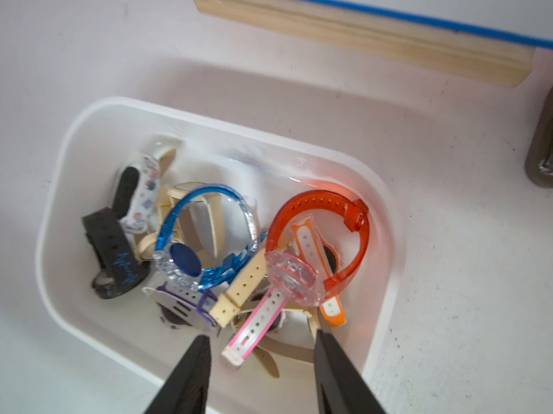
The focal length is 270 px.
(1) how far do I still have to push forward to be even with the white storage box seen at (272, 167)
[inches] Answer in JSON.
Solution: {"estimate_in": 5.8}
